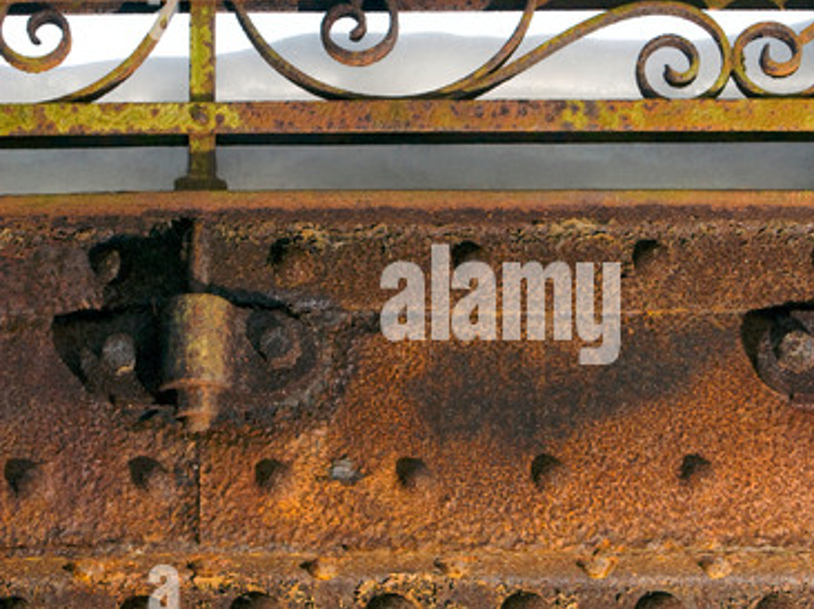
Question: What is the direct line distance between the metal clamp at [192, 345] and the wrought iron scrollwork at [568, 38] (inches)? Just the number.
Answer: 12.8

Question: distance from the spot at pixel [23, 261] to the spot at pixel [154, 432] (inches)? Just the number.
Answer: 5.7

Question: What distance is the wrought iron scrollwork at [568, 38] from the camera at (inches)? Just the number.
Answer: 43.9

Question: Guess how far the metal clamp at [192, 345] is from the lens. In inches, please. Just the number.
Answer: 40.2

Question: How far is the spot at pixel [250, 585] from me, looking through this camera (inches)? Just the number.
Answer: 42.3

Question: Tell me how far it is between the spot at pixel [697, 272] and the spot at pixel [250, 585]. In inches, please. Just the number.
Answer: 14.0

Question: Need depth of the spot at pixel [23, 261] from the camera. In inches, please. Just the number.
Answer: 42.9

